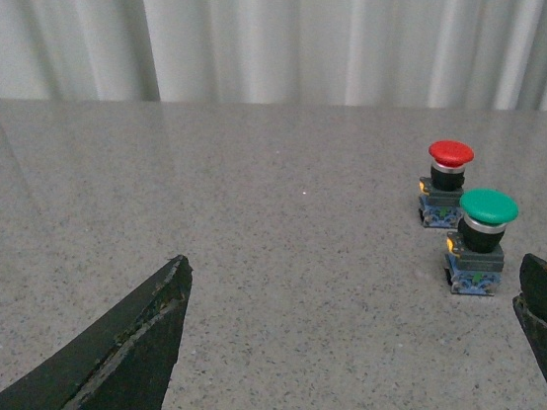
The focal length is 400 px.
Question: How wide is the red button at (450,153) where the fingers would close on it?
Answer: 36 mm

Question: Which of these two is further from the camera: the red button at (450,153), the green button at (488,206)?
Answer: The red button

